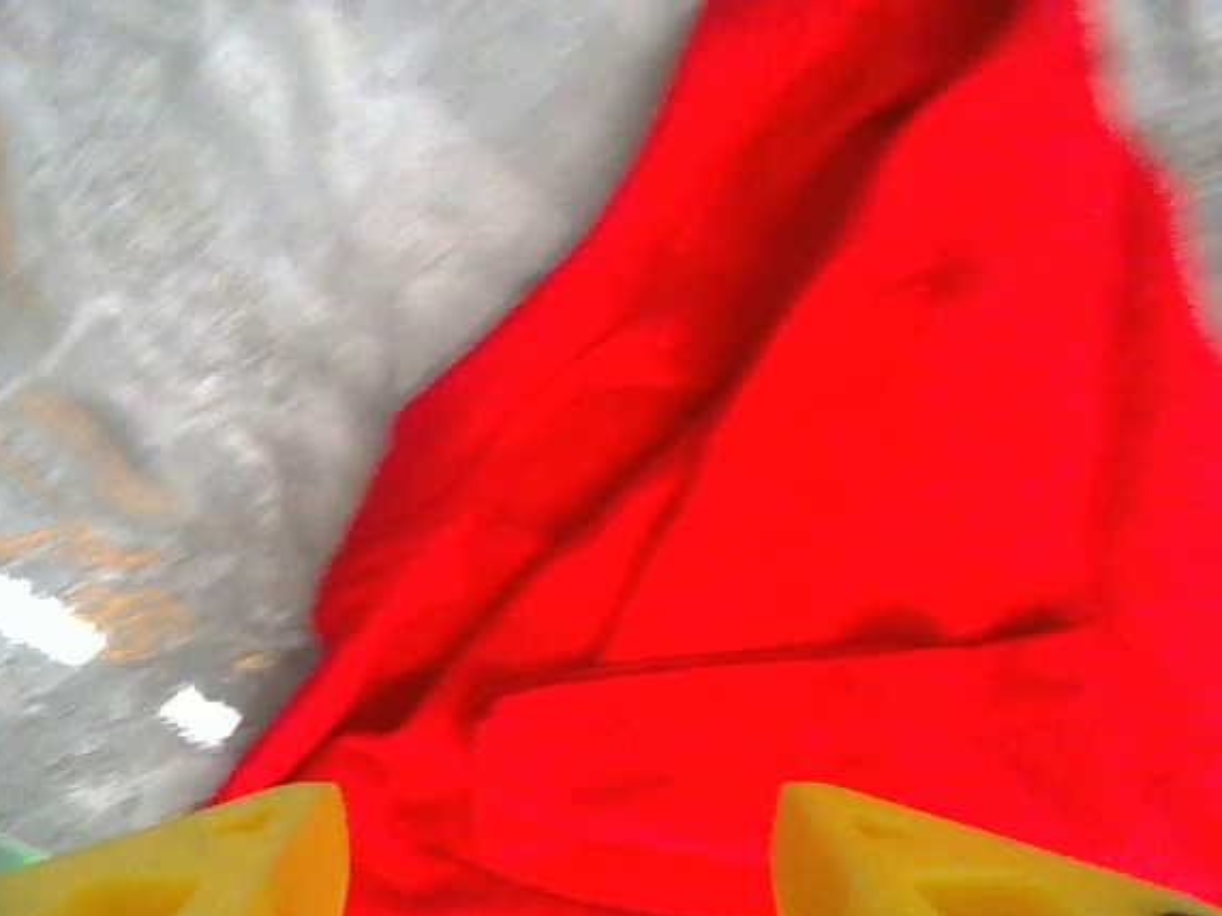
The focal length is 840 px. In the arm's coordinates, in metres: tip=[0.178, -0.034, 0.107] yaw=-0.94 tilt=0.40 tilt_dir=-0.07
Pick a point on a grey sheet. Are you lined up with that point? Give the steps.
Grey sheet: at (174, 240)
Where the gripper would land: (447, 622)
Gap right in the picture ≈ -0.051 m
Gap up in the picture ≈ 0.078 m
Picture right, in the arm's axes = (cos(yaw), sin(yaw)) = (cos(-0.94), sin(-0.94)) = (0.590, -0.808)
Picture up, in the arm's axes = (-sin(yaw), cos(yaw)) = (0.808, 0.590)
Move = gap right × picture right + gap up × picture up = -0.051 × (0.590, -0.808) + 0.078 × (0.808, 0.590) = (0.033, 0.087) m
Goal = tip + move = (0.178, -0.034) + (0.033, 0.087) = (0.211, 0.053) m
Length of the move = √(0.033² + 0.087²) = 0.093 m
Lined up (within 0.02 m)? 0.093 ≥ 0.02, so no
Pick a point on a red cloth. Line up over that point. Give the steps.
Red cloth: at (825, 482)
Where the gripper would land: (447, 622)
Gap right in the picture ≈ 0.088 m
Gap up in the picture ≈ 0.027 m
Picture right, in the arm's axes = (cos(yaw), sin(yaw)) = (cos(-0.94), sin(-0.94)) = (0.590, -0.808)
Picture up, in the arm's axes = (-sin(yaw), cos(yaw)) = (0.808, 0.590)
Move = gap right × picture right + gap up × picture up = 0.088 × (0.590, -0.808) + 0.027 × (0.808, 0.590) = (0.074, -0.055) m
Goal = tip + move = (0.178, -0.034) + (0.074, -0.055) = (0.252, -0.089) m
Length of the move = √(0.074² + (-0.055)²) = 0.092 m
Lined up before the move (within 0.02 m)? 0.092 ≥ 0.02, so no
